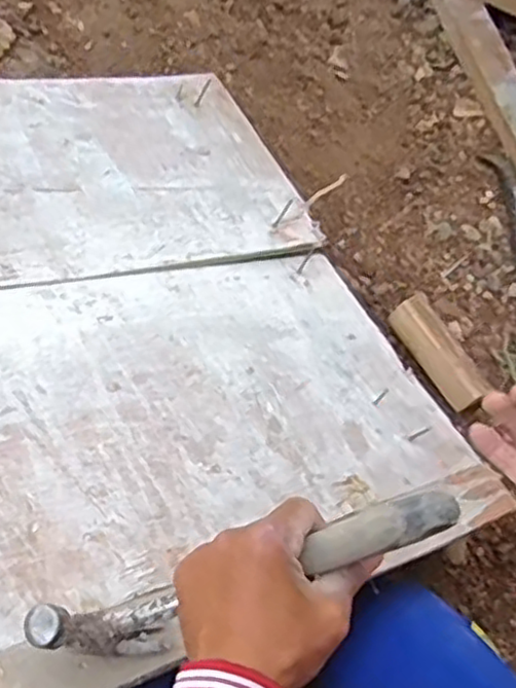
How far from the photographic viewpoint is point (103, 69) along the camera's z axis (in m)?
0.941

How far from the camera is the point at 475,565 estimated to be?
2.796 feet

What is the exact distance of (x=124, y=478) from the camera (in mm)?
557

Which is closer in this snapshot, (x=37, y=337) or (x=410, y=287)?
(x=37, y=337)

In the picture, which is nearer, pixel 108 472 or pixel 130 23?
pixel 108 472

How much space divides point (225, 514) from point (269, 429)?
11.1 cm

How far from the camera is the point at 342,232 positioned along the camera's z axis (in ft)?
3.439

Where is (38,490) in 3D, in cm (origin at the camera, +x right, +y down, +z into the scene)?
(-16.7, 11.2, 51.5)

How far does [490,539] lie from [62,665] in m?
0.580

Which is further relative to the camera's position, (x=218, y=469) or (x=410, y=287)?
(x=410, y=287)

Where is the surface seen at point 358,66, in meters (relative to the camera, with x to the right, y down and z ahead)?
(0.157, -0.459, 1.302)

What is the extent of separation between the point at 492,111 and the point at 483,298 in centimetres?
40.7

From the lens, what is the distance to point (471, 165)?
4.107 feet

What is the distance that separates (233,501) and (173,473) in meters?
0.057

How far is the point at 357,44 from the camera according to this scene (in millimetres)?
1349

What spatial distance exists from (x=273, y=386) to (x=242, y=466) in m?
0.112

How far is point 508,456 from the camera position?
1.784ft

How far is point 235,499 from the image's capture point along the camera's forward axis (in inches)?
23.37

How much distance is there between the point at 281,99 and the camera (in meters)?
1.120

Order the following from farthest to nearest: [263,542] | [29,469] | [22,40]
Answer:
1. [22,40]
2. [29,469]
3. [263,542]

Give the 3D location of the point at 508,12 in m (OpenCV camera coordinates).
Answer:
(0.423, -0.568, 1.408)

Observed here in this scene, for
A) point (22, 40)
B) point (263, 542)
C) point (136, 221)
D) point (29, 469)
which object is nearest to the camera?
point (263, 542)

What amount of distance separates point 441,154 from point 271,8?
1.282ft
